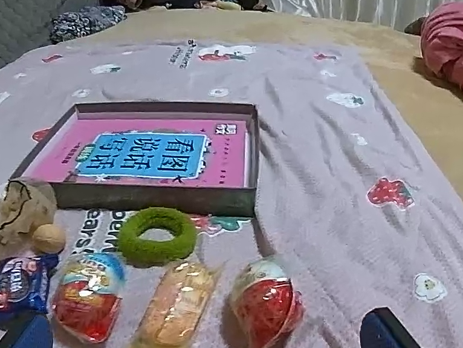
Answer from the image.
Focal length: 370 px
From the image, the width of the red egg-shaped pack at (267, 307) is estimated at 4.8 centimeters.
